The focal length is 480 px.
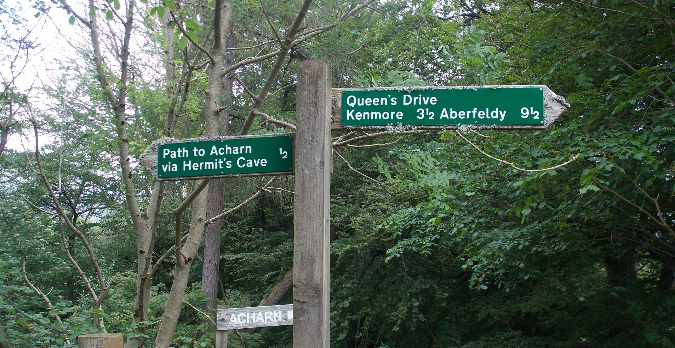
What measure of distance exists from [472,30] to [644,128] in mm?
2920

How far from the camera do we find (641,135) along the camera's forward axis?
14.3 feet

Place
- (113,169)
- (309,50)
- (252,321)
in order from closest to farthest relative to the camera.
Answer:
(252,321) → (113,169) → (309,50)

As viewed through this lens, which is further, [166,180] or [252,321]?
[252,321]

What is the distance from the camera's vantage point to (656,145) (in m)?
4.34

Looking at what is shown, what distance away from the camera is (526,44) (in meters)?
6.37

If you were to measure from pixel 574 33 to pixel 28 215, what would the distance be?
36.1ft

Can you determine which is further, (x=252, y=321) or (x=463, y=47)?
(x=252, y=321)

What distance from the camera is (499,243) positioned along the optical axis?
6125 millimetres

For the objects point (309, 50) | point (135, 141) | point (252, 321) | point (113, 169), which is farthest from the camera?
point (309, 50)

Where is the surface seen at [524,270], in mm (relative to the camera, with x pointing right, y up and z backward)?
(2476, -1276, -6406)

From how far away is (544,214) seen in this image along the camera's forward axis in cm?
650

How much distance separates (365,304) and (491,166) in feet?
20.5

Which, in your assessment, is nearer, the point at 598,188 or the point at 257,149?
the point at 257,149

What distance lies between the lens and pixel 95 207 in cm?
1316

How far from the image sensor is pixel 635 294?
7016 mm

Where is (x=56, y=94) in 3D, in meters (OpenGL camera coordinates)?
(-2.57, 0.72, -4.42)

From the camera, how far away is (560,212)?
557cm

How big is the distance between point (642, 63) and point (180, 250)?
536 cm

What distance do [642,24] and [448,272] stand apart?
7.87m

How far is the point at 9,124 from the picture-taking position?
425cm

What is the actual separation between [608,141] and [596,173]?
593 millimetres

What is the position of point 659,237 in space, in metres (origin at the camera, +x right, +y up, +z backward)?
(4.25, -0.83, -6.38)
